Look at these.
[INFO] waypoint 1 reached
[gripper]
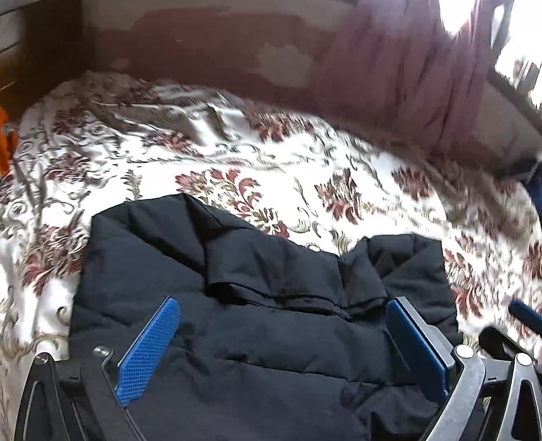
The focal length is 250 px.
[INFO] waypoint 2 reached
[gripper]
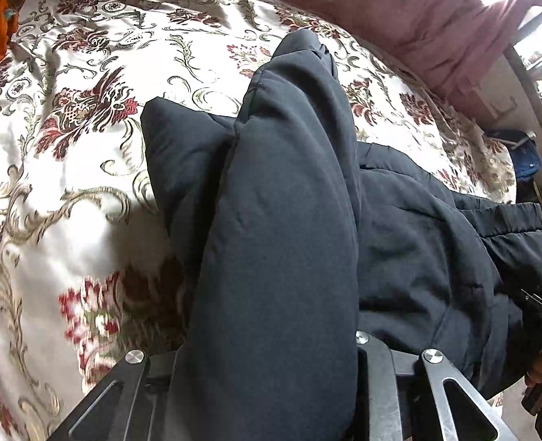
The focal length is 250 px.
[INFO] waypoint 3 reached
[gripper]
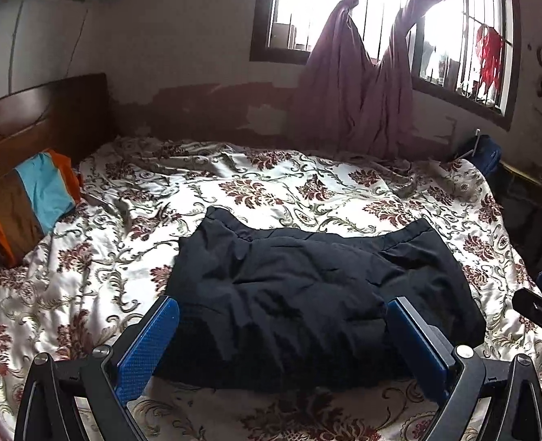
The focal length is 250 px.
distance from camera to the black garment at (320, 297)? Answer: 314 mm
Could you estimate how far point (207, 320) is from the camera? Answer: 276 mm
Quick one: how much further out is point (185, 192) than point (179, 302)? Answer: 397 mm
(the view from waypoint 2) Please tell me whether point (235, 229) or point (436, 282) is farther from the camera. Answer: point (436, 282)
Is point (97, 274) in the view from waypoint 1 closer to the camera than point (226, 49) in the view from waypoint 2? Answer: yes
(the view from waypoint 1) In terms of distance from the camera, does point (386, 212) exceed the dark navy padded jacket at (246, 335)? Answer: yes
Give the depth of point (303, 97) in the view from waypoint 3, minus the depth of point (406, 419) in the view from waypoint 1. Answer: 956 mm
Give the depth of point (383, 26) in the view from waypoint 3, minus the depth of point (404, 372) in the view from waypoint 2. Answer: 849 mm
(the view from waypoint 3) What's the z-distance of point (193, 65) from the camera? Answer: 1069 mm
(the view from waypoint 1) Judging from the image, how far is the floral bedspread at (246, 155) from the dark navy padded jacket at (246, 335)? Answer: 444 mm
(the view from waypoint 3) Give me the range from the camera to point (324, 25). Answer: 931 mm
